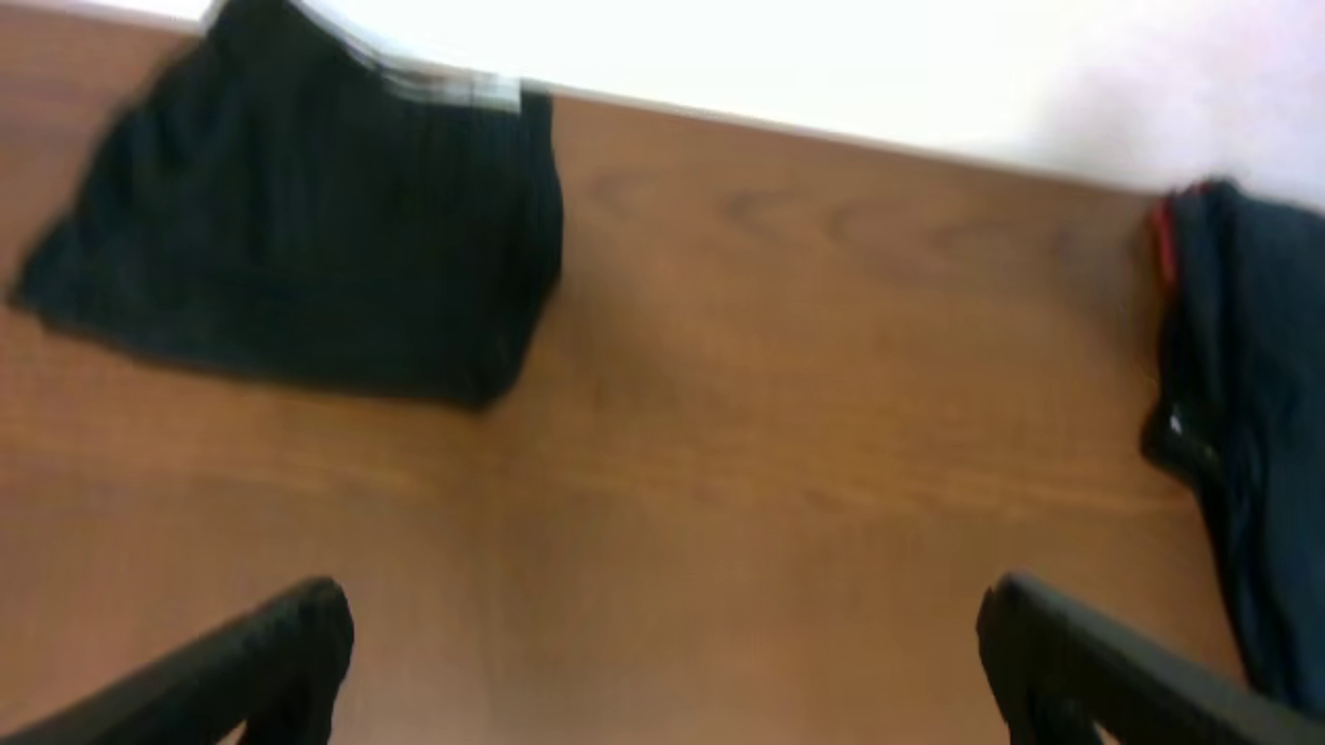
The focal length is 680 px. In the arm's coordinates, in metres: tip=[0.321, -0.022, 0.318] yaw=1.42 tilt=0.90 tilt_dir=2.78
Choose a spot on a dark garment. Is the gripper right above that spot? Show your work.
Dark garment: pixel (305, 239)
Spot straight below the gripper: (512, 655)
Error right in the picture ≈ -0.158 m
Error up in the picture ≈ 0.242 m
Picture right, in the arm's axes = (cos(yaw), sin(yaw)) = (cos(1.42), sin(1.42)) = (0.150, 0.989)
Picture up, in the arm's axes = (-sin(yaw), cos(yaw)) = (-0.989, 0.150)
Move = error right × picture right + error up × picture up = -0.158 × (0.150, 0.989) + 0.242 × (-0.989, 0.150) = (-0.263, -0.120) m
Goal = tip + move = (0.321, -0.022) + (-0.263, -0.120) = (0.058, -0.142) m
Length of the move = √((-0.263)² + (-0.120)²) = 0.289 m
Lined up (within 0.02 m)? 0.289 ≥ 0.02, so no
